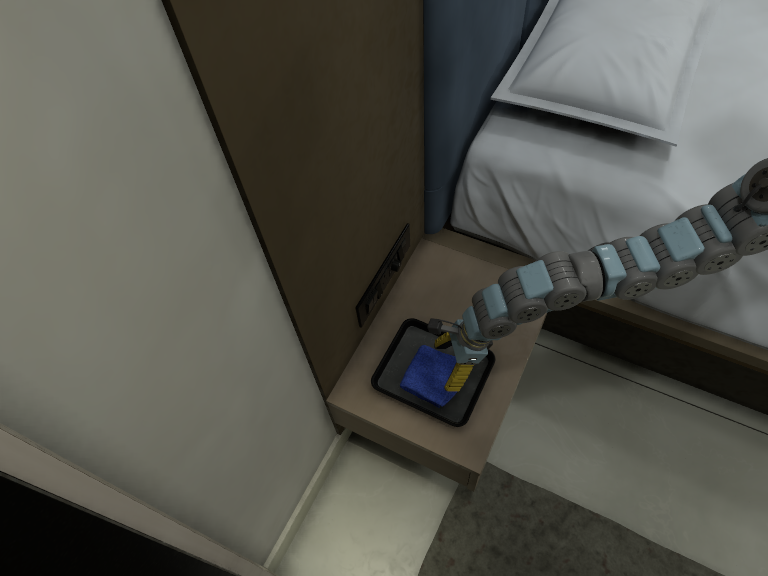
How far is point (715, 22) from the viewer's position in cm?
158.7

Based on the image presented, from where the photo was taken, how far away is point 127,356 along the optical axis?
64.4 centimetres

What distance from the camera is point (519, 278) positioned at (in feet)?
3.332

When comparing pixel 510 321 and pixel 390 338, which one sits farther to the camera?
pixel 390 338

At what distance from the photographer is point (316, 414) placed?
130.5cm

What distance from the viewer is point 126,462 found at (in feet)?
2.341

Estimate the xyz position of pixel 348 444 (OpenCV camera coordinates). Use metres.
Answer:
(-0.098, 0.434, 1.573)

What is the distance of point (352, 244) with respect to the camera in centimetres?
110.2

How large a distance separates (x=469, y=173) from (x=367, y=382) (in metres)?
0.570

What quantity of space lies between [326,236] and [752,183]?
2.264 feet

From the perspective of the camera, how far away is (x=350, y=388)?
1305mm

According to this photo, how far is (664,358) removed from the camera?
155.9 cm

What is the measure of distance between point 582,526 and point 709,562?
297 millimetres

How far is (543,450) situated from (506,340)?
389 mm

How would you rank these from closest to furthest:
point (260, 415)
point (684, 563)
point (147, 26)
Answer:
point (147, 26) < point (260, 415) < point (684, 563)

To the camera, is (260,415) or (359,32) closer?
(359,32)

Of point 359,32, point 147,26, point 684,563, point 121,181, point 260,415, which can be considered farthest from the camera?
point 684,563

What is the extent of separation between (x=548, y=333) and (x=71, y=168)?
4.820 ft

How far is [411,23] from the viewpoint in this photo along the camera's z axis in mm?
985

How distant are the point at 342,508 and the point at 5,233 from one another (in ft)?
3.979

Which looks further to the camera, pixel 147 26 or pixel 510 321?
pixel 510 321

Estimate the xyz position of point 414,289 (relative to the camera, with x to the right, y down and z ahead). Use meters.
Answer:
(0.077, 0.004, 1.441)

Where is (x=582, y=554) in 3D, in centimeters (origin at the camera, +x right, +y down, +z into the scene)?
(48.3, 64.9, 138.2)
